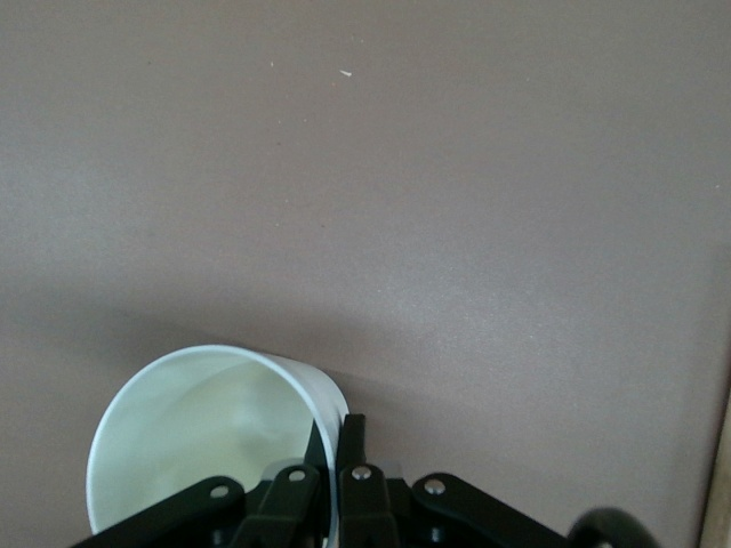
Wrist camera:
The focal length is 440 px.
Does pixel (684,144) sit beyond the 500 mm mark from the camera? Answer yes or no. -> no
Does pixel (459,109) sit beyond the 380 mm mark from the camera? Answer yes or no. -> no
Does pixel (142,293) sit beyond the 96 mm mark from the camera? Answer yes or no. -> yes
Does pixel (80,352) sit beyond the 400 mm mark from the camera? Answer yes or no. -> no
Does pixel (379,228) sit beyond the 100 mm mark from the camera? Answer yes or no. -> yes
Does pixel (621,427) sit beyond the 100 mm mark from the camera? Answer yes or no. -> yes
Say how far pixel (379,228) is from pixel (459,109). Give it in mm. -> about 77 mm
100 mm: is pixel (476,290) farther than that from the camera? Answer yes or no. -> yes
